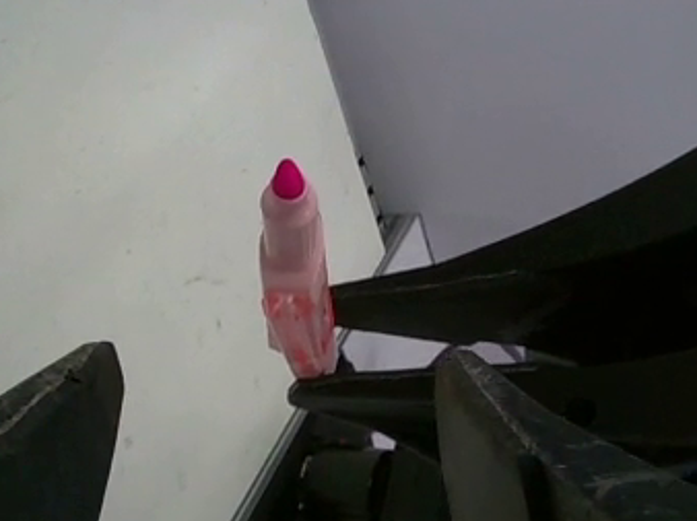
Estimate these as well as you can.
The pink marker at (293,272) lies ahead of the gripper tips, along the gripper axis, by 2.3 centimeters.
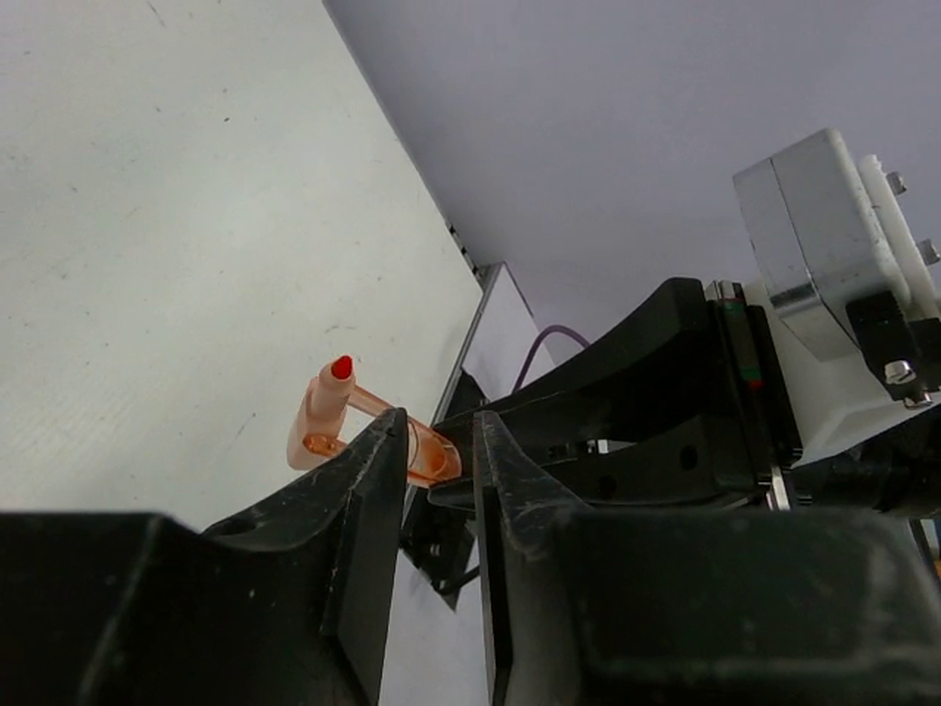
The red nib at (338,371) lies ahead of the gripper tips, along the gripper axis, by 3.2 centimeters.
